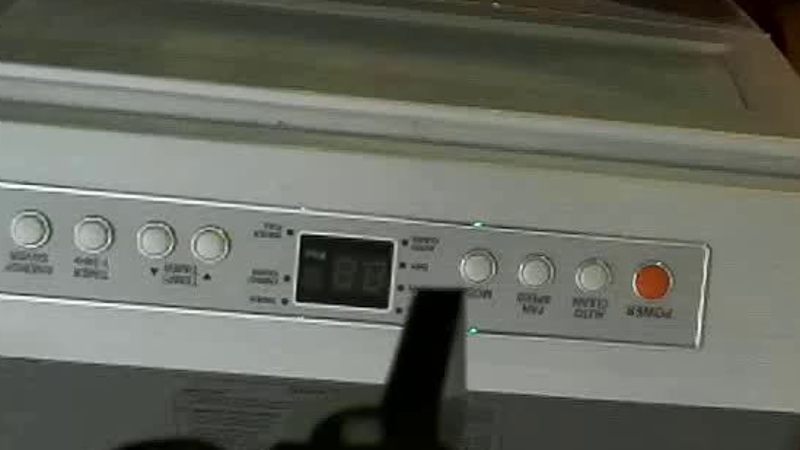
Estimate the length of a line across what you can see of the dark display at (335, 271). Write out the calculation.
Actual size ≈ 4.1 cm
Opposite edges: (297, 268), (393, 276)
Size in the image = √((393 − 297)² + (276 − 268)²) = 96 px
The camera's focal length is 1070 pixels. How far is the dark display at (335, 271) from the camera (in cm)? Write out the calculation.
Depth = focal length × actual size ÷ size in the image = 1070 × 4.1 ÷ 96 = 45.7 cm
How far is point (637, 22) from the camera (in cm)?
60.9
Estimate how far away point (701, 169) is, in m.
0.485
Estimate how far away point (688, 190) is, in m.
0.472
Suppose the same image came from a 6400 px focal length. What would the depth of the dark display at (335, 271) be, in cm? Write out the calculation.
Depth = focal length × actual size ÷ size in the image = 6400 × 4.1 ÷ 96 = 273.3 cm
